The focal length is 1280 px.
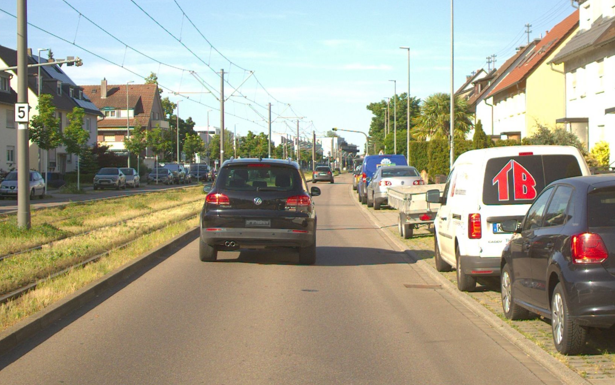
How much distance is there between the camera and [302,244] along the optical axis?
1925 cm

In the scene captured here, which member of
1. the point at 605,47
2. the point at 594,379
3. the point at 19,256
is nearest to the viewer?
the point at 594,379

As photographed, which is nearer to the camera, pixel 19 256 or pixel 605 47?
pixel 19 256

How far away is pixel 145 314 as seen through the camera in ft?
44.1

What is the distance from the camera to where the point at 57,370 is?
382 inches

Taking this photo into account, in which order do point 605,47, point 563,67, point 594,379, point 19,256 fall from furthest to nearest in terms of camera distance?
point 563,67 > point 605,47 > point 19,256 > point 594,379

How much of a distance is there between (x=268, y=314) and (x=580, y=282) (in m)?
4.40

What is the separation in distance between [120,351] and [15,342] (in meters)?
0.88

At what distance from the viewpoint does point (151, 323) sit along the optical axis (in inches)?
500

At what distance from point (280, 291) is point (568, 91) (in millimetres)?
56229

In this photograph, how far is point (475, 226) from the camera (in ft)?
50.9

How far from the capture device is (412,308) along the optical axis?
14.8 meters

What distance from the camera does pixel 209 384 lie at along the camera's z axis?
362 inches

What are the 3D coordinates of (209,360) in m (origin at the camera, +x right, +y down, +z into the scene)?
(-0.79, 1.33, 10.30)

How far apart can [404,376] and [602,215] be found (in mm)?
2082

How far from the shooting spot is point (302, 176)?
19.5m

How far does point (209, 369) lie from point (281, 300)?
5347 millimetres

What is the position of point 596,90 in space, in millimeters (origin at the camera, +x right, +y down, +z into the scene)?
(12480, -4402, 55506)

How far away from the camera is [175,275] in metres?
18.0

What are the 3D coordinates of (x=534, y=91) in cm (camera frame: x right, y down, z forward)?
(1286, -566, 7269)

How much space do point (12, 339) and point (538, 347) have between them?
453 cm

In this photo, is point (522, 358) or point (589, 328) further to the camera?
point (522, 358)

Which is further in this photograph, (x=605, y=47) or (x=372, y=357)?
(x=605, y=47)
